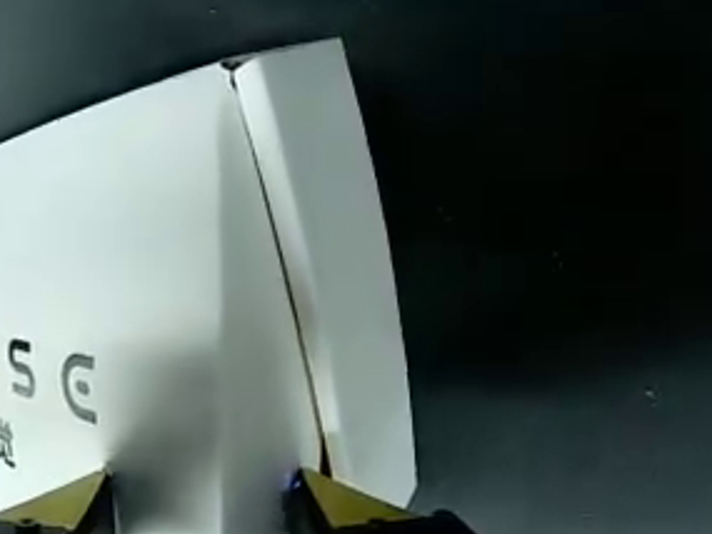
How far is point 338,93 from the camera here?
10.8 centimetres

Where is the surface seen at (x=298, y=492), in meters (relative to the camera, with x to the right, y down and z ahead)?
(-0.010, 0.045, 0.098)

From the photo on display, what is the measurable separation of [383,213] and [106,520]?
0.303ft

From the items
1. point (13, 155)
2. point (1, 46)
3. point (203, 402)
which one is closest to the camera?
point (203, 402)

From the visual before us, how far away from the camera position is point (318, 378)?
0.105 m

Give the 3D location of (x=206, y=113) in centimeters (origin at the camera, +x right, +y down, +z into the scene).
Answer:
(-2.5, -2.7, 8.6)

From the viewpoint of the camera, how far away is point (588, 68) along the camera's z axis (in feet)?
0.304

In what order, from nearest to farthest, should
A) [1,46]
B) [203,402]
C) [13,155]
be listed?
[203,402]
[13,155]
[1,46]

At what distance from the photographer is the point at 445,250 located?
0.124 m

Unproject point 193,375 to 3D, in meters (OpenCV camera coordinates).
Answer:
(-0.028, 0.019, 0.088)

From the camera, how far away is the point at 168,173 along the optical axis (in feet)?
0.292

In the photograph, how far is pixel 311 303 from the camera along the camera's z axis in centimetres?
9.9

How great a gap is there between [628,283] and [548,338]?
2.5cm

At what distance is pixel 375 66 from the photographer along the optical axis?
0.361ft

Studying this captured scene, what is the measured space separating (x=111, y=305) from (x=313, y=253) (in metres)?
0.042

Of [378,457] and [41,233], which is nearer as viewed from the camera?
[41,233]

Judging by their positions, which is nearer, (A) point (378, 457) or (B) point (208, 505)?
(B) point (208, 505)

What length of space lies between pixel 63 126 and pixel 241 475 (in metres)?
0.085

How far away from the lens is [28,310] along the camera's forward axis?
0.359ft

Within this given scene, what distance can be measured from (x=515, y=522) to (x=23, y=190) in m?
0.177

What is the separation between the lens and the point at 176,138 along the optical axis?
88 mm

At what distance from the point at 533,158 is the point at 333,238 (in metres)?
0.046
